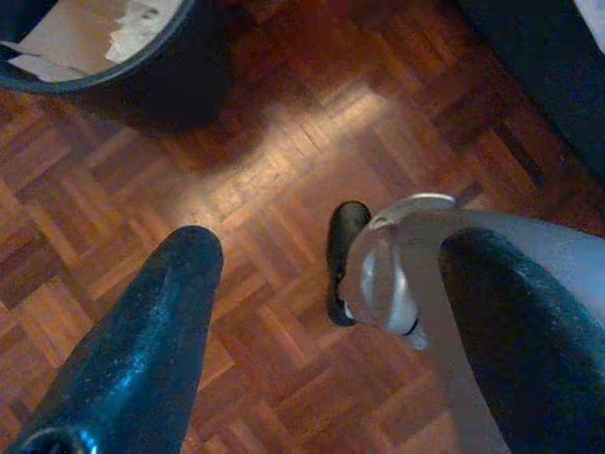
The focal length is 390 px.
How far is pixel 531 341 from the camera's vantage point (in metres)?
0.066

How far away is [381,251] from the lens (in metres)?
0.282

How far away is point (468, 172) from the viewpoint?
0.611 meters

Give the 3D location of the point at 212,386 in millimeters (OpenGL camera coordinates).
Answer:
(-143, -259, -618)

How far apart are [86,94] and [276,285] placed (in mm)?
382

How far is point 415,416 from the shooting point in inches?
24.07

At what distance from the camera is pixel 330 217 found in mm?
616

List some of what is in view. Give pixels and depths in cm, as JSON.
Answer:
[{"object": "bin", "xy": [104, 57], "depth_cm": 48.7}, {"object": "wooden floor", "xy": [254, 180], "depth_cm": 62.0}]

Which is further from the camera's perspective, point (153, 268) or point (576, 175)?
point (576, 175)

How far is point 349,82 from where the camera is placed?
2.018ft

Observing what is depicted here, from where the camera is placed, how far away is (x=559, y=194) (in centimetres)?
60.9

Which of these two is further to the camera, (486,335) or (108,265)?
(108,265)

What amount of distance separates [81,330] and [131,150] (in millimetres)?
308

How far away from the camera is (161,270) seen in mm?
73

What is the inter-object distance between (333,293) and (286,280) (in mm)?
83

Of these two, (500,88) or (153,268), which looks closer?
(153,268)

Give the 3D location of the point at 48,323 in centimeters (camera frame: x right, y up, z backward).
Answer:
(-41.5, -15.9, -62.6)

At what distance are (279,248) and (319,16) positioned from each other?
15.16 inches
